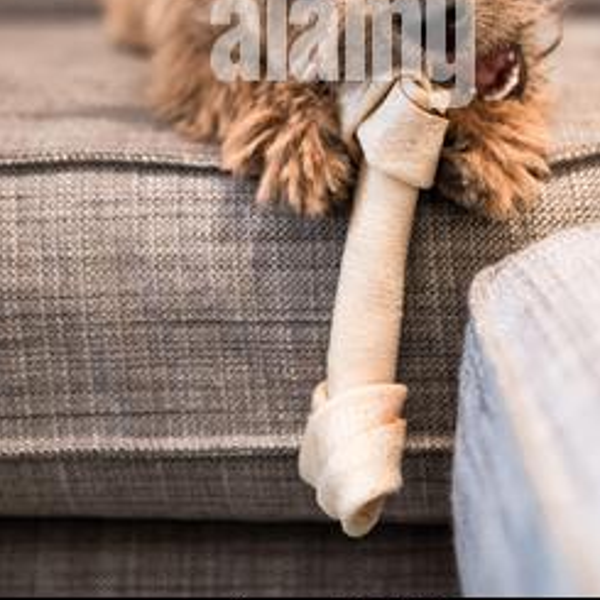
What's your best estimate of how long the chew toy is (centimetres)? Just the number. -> 19.8
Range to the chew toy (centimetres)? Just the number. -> 81.5
